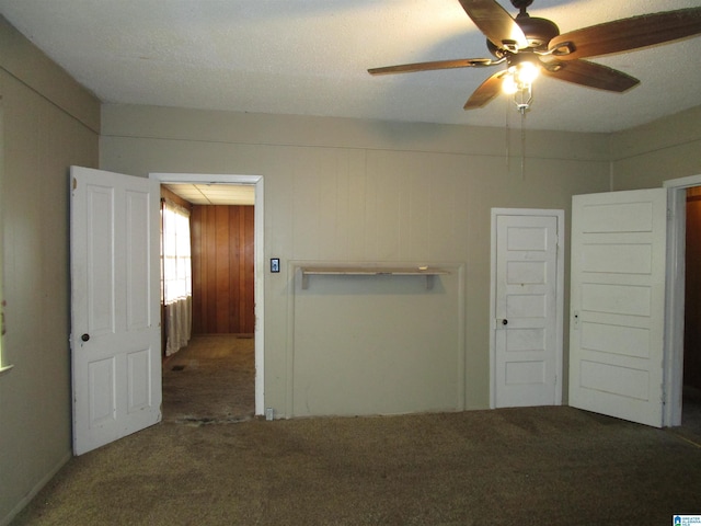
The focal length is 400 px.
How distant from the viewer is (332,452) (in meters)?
2.89

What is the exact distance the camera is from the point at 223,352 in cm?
601

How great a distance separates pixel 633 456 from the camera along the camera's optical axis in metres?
2.87

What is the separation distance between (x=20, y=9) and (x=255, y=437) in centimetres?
300

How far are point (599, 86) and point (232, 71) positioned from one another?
2159 millimetres

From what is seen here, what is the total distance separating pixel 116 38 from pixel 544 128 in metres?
3.50

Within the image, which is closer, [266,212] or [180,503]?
[180,503]

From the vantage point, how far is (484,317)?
3705 millimetres

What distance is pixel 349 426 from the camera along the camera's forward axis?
130 inches

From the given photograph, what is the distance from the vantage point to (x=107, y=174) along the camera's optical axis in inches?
114

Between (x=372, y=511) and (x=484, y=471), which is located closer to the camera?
(x=372, y=511)

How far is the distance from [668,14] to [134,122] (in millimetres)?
3431

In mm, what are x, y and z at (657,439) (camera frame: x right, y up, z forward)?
(2430, -1399, 3141)

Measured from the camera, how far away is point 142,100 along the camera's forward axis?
124 inches

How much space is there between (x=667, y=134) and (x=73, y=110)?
15.4 ft

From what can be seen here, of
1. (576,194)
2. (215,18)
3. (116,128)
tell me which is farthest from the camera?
(576,194)

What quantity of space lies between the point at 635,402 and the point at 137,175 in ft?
15.2

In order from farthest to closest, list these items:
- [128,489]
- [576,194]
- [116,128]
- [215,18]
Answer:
[576,194] → [116,128] → [128,489] → [215,18]

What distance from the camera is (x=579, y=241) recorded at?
371 centimetres

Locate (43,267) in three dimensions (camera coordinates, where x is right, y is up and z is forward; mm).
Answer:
(-1906, -31, 2463)

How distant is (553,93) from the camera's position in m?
2.93

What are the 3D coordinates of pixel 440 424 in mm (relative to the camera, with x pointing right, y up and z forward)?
(768, -1373, 3375)
